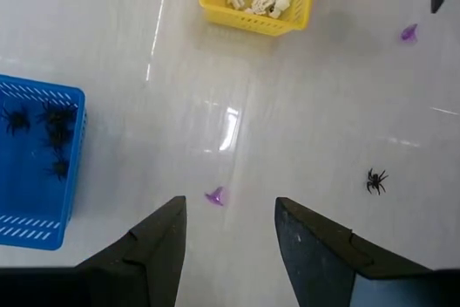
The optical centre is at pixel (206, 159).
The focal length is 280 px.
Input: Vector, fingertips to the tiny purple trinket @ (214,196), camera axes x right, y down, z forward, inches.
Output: 0.0, 1.0, 8.9
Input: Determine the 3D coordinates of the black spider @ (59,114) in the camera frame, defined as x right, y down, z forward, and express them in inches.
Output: -6.3, -1.9, 12.0
